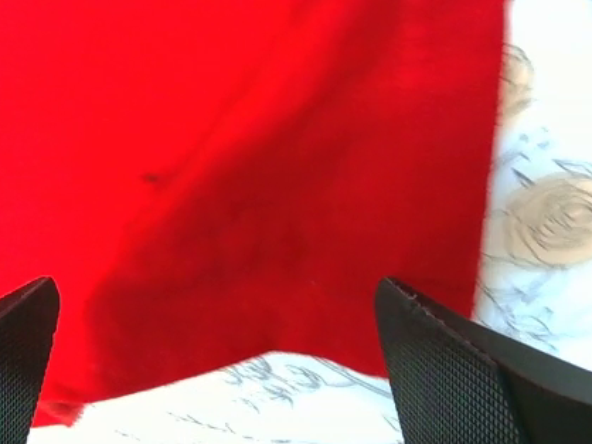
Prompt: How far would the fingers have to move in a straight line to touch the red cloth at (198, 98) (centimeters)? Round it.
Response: approx 5 cm

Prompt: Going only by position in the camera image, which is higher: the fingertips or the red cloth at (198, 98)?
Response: the red cloth at (198, 98)

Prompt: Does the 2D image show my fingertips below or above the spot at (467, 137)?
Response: below

